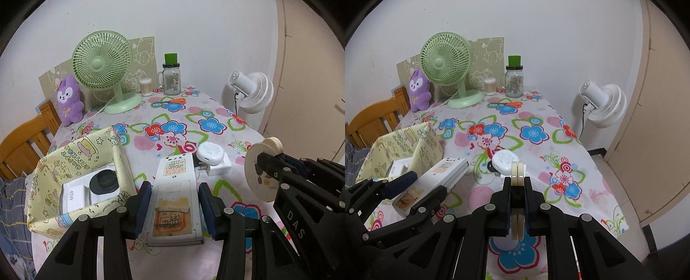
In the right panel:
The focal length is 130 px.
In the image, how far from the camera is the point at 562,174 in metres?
0.266

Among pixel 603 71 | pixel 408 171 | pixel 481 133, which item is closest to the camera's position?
pixel 408 171

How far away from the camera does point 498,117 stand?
0.425 m

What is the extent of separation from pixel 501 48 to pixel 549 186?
61.6cm

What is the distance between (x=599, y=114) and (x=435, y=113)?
2.610ft

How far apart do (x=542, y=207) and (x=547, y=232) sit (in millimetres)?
16

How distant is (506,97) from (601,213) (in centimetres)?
54.3

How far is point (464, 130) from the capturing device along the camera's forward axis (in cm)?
37.5

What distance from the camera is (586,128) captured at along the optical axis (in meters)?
0.968

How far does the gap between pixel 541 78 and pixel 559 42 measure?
24.0 cm

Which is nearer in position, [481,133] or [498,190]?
[498,190]

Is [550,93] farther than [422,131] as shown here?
Yes

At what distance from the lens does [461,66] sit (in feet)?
1.173

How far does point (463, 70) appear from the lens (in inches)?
14.83

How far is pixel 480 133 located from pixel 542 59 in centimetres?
51.7

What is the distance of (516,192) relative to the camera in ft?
0.327

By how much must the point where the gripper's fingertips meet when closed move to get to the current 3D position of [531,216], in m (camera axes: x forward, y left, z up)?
(-0.061, -0.008, -0.003)

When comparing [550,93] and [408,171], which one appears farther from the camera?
[550,93]

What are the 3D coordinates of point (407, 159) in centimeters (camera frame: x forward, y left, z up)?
(27.0, 29.4, -3.2)

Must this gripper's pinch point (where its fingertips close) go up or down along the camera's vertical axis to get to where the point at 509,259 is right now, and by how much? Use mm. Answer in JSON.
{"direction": "down", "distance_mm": 133}

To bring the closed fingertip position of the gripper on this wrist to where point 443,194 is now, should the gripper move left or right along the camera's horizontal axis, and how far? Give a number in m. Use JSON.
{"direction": "left", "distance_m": 0.079}

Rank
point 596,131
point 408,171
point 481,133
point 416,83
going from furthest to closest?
point 596,131
point 416,83
point 481,133
point 408,171

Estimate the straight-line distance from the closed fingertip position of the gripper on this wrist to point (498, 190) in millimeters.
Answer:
125

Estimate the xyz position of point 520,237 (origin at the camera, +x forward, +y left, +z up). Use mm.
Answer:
(97, -4, -79)

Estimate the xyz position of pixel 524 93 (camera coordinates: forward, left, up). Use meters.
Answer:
(0.591, -0.036, 0.256)

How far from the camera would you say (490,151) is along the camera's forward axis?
12.37 inches

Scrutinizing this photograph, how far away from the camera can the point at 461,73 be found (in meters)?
0.383
